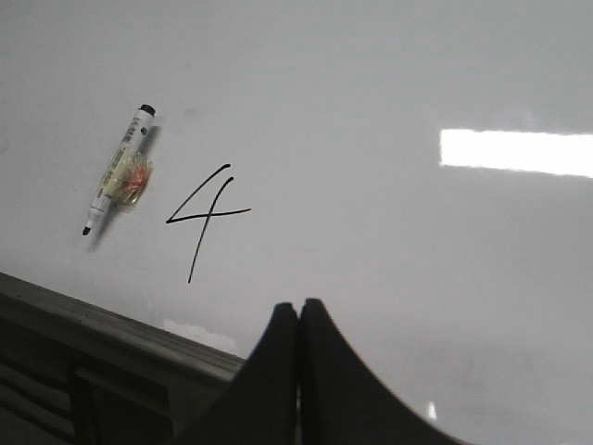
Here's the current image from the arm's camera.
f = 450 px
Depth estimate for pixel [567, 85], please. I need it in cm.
31.2 centimeters.

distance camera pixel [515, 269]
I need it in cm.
28.4 centimeters.

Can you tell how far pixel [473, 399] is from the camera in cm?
26.7 centimeters.

